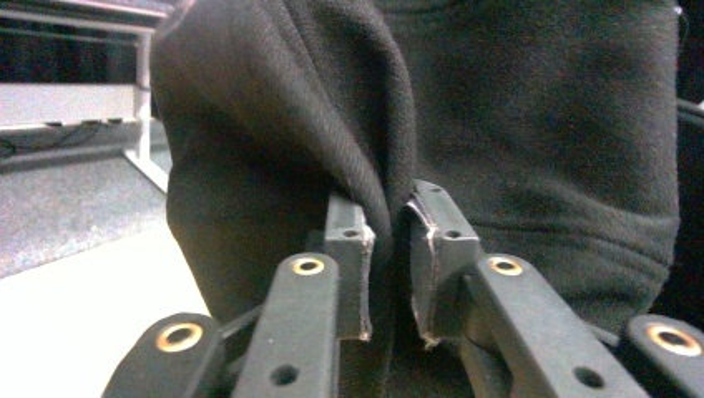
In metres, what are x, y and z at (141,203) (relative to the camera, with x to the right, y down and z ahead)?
(-0.860, 0.015, 1.467)

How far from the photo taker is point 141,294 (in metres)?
0.431

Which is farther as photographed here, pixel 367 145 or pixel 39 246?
pixel 39 246

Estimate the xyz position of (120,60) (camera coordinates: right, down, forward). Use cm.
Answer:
(-106.7, -64.0, 164.5)

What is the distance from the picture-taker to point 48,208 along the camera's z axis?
1302 millimetres

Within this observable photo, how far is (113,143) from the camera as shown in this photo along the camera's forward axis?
5.964ft

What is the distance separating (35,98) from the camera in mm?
1360

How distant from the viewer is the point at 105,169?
1620 mm

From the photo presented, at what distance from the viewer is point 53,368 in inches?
13.16

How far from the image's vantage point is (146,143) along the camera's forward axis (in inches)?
70.31

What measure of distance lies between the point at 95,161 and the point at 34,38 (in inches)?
20.71

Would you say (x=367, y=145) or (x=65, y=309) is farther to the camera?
(x=65, y=309)

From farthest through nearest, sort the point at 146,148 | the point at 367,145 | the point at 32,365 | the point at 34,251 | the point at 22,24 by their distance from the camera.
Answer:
the point at 146,148, the point at 22,24, the point at 34,251, the point at 32,365, the point at 367,145

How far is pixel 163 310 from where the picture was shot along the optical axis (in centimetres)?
41.8

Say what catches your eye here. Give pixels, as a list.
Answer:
- hat (538,125)

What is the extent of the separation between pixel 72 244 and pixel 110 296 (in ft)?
3.258

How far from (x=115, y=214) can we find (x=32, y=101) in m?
0.530

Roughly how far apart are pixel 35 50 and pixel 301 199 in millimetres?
1853
